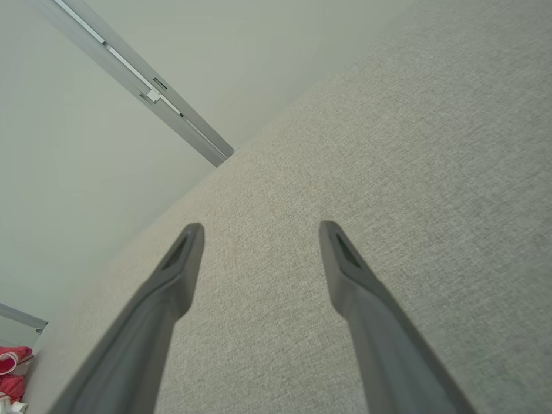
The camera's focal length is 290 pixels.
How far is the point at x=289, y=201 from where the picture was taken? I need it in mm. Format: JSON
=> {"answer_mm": 275}
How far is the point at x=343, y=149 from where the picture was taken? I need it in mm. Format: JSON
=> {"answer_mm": 274}
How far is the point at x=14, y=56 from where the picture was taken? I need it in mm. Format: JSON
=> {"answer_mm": 571}
